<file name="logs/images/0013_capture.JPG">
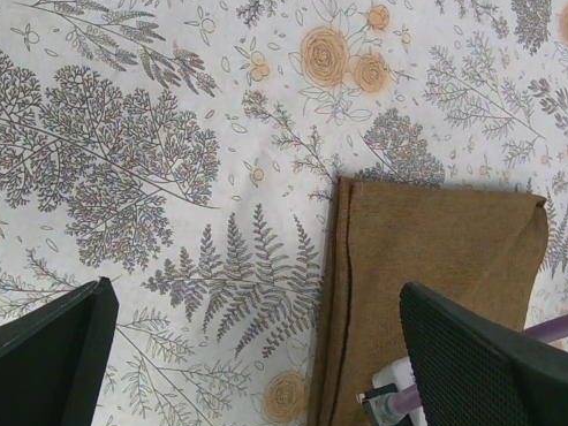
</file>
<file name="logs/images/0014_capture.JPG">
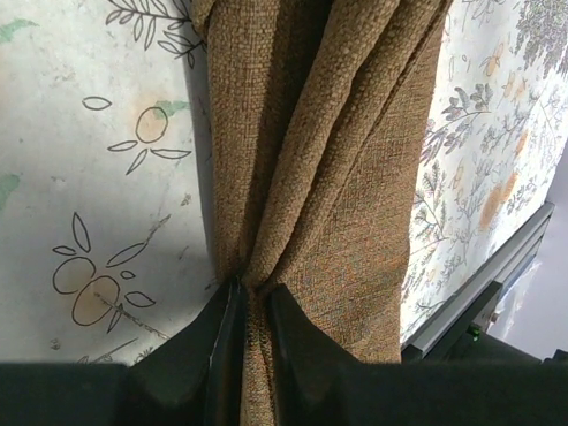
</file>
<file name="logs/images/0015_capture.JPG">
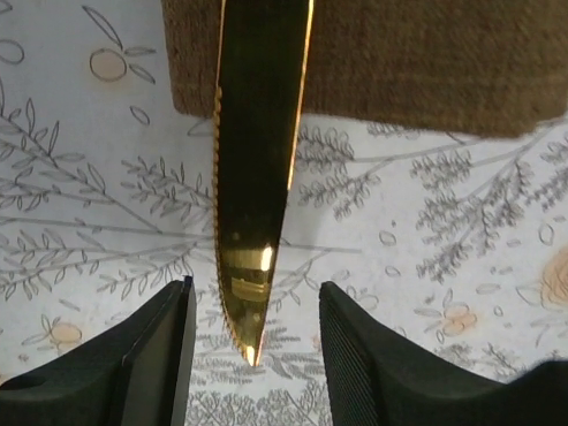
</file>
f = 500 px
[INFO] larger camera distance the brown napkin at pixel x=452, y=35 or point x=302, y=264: point x=302, y=264
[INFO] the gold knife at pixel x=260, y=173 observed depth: 10.8cm
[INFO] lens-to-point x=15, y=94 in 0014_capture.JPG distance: 8.2cm
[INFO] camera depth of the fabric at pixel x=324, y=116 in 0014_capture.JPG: 12.2cm
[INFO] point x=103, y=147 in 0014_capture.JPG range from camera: 9.9cm
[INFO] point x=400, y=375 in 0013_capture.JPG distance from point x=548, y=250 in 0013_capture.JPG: 32.9cm
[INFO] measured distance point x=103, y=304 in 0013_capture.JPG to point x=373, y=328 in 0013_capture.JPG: 27.5cm
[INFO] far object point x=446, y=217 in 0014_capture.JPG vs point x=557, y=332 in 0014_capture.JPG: point x=557, y=332 in 0014_capture.JPG
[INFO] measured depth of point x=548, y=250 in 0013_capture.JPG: 49.8cm
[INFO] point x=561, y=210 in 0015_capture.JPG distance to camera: 16.6cm
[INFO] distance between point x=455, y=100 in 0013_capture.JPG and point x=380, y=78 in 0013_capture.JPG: 8.1cm
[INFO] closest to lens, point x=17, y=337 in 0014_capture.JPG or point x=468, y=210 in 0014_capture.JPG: point x=17, y=337 in 0014_capture.JPG
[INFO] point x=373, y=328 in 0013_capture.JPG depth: 37.6cm
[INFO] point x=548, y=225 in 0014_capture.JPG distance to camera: 65.7cm
